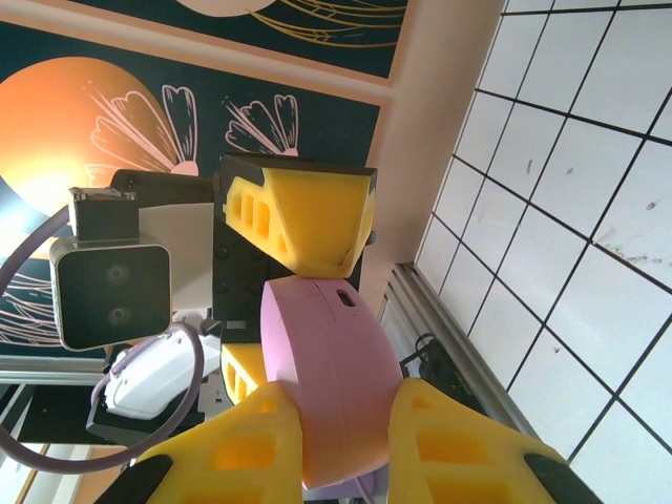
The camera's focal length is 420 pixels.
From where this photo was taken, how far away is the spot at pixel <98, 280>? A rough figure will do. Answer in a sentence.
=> The spot at pixel <98, 280> sits about 160 mm away.
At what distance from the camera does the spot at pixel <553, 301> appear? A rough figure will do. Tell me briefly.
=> Roughly 430 mm.
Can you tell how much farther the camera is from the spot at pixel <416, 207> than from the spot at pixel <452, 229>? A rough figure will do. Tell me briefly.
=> Close to 128 mm.
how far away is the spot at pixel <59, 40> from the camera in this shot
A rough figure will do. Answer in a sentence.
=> I'd estimate 559 mm.
